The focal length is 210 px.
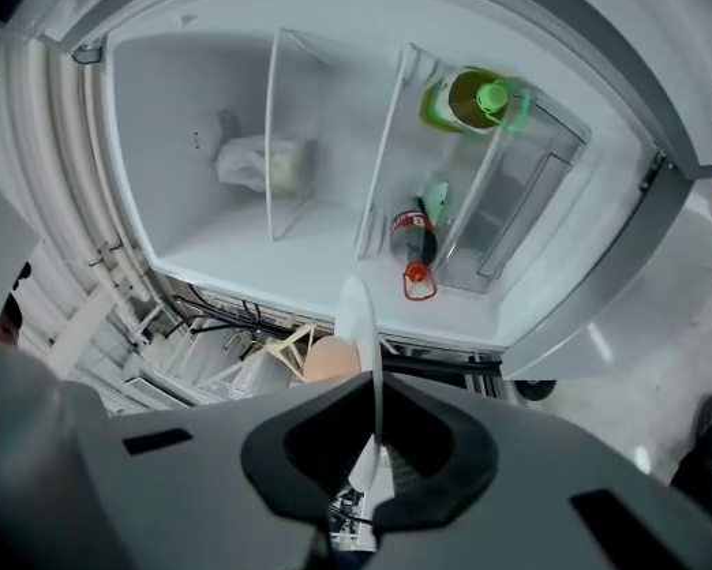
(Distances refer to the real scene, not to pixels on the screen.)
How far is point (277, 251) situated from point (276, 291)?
0.113 meters

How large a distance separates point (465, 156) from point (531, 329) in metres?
0.421

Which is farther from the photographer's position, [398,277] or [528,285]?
[398,277]

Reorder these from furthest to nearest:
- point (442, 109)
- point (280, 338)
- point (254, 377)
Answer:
point (254, 377) > point (280, 338) > point (442, 109)

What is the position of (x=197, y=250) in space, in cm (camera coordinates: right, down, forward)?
(-35.9, -7.4, 40.9)

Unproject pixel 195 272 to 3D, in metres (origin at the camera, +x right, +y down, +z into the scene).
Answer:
(-0.326, -0.023, 0.371)

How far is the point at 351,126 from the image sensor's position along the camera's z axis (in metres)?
0.492

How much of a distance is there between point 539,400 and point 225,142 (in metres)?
1.571

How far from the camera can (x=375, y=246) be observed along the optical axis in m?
0.515

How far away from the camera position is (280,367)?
1390mm

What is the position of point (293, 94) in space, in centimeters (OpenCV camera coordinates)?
(-19.2, -52.9, 44.6)

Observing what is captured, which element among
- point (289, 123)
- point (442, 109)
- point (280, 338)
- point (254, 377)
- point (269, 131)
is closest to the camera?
point (442, 109)

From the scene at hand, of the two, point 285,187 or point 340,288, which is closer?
point 340,288

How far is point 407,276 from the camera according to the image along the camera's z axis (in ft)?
1.408

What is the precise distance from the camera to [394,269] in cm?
46.5

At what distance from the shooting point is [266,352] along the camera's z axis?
1.187 metres

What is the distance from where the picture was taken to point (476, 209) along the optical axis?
1.046 ft

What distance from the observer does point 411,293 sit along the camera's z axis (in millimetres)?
412

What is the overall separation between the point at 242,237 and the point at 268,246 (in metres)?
0.075

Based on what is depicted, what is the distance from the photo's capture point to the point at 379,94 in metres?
0.419

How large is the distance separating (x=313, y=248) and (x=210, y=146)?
35.7 cm

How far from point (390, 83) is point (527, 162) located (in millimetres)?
408

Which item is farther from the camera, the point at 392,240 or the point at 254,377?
the point at 254,377
